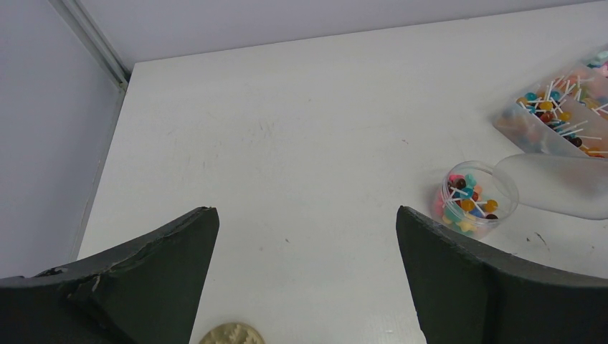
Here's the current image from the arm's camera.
Prompt: The gripper must shift which way to line up with the small round cup, left or right? Tell me briefly.
Response: Should be right.

Prompt: In the direction the gripper is pointing, how far off is the small round cup? Tell me briefly.
Response: 16.8 centimetres forward.

